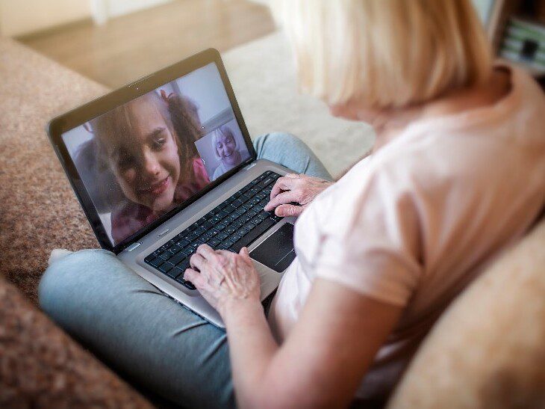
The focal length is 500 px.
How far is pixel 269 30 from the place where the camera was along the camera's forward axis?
9.93 feet

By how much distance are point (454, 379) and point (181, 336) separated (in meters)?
0.44

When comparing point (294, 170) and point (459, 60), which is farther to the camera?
point (294, 170)

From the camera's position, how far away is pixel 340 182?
76cm

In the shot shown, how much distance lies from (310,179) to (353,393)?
57cm

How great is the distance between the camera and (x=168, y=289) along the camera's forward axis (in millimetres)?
915

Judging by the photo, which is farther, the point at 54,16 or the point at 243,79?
the point at 54,16

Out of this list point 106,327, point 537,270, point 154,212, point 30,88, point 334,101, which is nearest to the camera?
point 537,270

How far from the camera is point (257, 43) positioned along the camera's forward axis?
284 cm

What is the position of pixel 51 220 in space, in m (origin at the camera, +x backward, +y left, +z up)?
(-1.30, 0.57, -0.04)

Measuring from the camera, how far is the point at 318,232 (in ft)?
2.05

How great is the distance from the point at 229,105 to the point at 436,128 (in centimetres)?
68

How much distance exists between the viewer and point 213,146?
114 cm

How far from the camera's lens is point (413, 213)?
536 millimetres

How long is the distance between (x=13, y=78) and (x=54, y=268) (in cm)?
147

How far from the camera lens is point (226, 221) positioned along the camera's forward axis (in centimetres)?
107

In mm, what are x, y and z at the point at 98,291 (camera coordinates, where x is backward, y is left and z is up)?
(-831, 289, -146)

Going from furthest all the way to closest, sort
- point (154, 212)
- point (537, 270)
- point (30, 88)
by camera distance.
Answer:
point (30, 88), point (154, 212), point (537, 270)

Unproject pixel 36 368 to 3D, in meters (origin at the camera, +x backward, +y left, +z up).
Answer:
(-0.52, 0.25, -0.17)

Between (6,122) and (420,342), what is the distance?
1.59 metres

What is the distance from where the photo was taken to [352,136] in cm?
205

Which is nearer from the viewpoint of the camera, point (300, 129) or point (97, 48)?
point (300, 129)

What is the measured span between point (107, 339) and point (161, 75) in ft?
1.73
